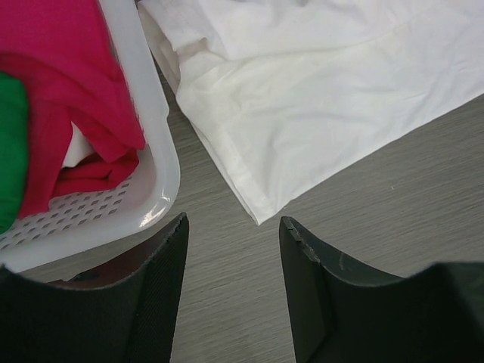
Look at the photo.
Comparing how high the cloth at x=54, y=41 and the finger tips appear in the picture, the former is higher.
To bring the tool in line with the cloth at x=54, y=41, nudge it left.
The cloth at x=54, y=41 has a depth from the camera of 7 inches.
